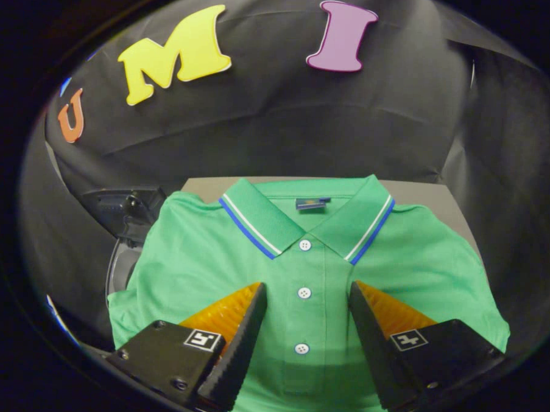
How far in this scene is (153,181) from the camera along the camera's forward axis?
0.711m

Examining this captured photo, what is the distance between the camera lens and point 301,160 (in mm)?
608

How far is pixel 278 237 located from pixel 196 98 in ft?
1.712

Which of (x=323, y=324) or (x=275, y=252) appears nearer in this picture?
(x=323, y=324)

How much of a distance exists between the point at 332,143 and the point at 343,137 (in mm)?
41

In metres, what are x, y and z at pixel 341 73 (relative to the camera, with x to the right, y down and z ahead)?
(0.141, -0.381, 0.357)

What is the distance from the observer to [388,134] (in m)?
0.446

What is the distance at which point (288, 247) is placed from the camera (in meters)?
0.139

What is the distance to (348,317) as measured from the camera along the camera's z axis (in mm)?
96

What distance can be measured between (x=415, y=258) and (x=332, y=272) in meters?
0.064

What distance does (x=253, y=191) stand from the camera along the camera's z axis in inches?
6.73

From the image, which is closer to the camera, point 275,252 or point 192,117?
point 275,252

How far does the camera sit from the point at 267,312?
0.354ft

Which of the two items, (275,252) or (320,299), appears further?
(275,252)

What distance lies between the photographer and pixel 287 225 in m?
0.149

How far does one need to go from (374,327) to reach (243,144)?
59.6cm

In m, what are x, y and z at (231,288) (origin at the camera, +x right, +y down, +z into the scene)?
(-0.033, 0.064, 0.122)

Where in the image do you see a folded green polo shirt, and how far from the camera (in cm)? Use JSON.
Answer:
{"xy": [196, 264], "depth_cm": 13.8}
